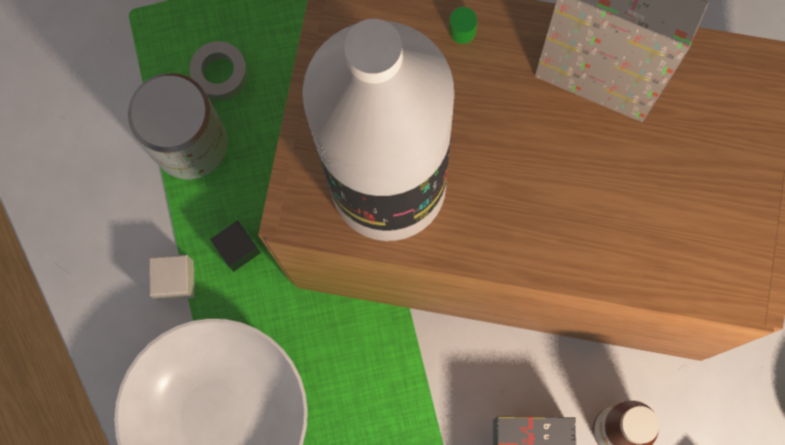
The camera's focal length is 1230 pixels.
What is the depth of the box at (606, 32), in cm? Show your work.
Actual size: about 8.9 cm
Edges: (554, 11), (679, 63)
Size in the image = sqrt((679 - 554)^2 + (63 - 11)^2) = 135 px
Depth = focal length * actual size / size in the image = 1230 * 8.9 / 135 = 81.1 cm
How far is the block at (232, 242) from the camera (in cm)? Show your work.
Actual size: about 3.7 cm
Edges: (224, 230), (247, 263)
Size in the image = sqrt((247 - 224)^2 + (263 - 230)^2) = 40 px
Depth = focal length * actual size / size in the image = 1230 * 3.7 / 40 = 113.8 cm
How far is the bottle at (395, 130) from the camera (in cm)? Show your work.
Actual size: about 8.6 cm
Edges: (309, 123), (450, 135)
Size in the image = sqrt((450 - 309)^2 + (135 - 123)^2) = 142 px
Depth = focal length * actual size / size in the image = 1230 * 8.6 / 142 = 74.5 cm
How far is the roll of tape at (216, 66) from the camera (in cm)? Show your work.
Actual size: about 5.9 cm
Edges: (200, 47), (239, 92)
Size in the image = sqrt((239 - 200)^2 + (92 - 47)^2) = 60 px
Depth = focal length * actual size / size in the image = 1230 * 5.9 / 60 = 121.0 cm
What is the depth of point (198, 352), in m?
1.145
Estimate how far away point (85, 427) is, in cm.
191.3
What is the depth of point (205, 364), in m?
1.150
